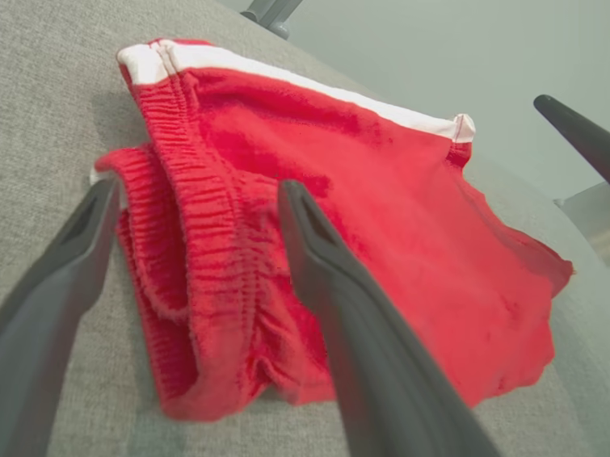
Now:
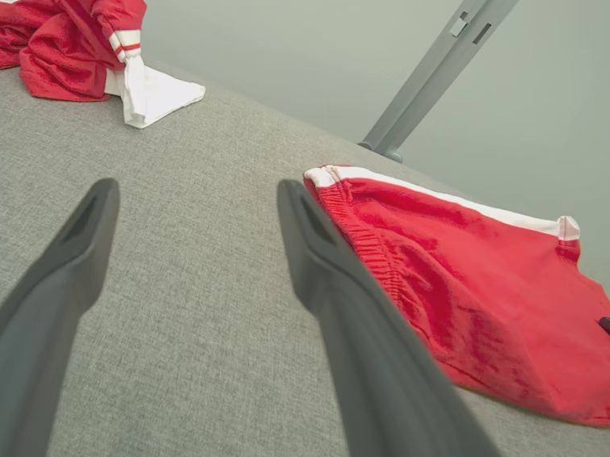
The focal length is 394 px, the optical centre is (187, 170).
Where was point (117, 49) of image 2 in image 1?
out of view
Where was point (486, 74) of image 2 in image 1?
out of view
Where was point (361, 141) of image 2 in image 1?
[245, 9]
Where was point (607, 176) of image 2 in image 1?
[480, 61]
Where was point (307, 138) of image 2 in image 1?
out of view
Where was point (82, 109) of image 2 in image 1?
out of view
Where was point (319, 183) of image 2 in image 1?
[139, 77]
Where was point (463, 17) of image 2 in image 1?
out of view
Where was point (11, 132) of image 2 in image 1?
out of view
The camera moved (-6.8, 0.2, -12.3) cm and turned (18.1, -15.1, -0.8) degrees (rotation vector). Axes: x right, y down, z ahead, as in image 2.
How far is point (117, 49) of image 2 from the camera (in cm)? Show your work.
Match in image 1: out of view, so can't triangulate
Estimated depth ≈ 27.7 cm
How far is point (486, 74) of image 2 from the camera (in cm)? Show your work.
Match in image 1: out of view, so can't triangulate
Estimated depth ≈ 64.6 cm
